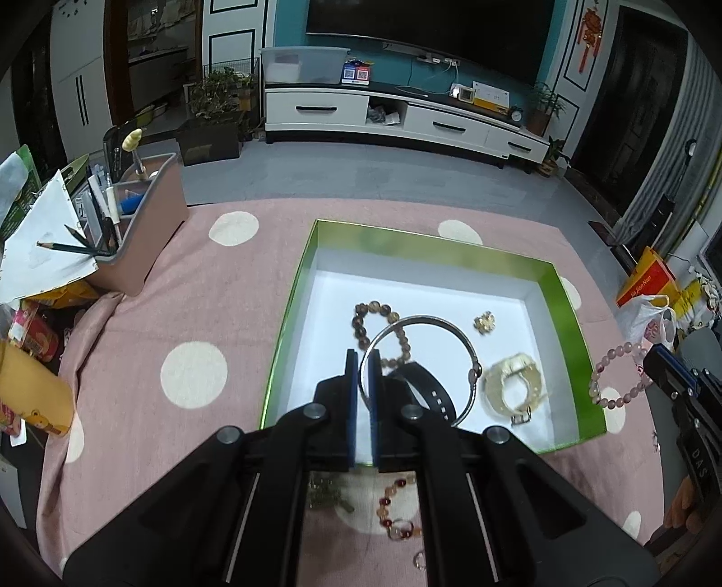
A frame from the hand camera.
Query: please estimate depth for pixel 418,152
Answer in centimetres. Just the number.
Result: 166.2
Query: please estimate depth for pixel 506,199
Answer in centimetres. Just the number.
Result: 146.7
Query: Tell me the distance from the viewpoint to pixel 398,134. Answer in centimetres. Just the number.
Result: 154.2
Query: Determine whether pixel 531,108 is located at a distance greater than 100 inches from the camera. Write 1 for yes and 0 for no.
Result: 0
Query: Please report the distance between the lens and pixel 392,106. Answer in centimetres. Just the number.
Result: 148.9
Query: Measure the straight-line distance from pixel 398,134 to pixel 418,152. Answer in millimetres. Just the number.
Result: 198
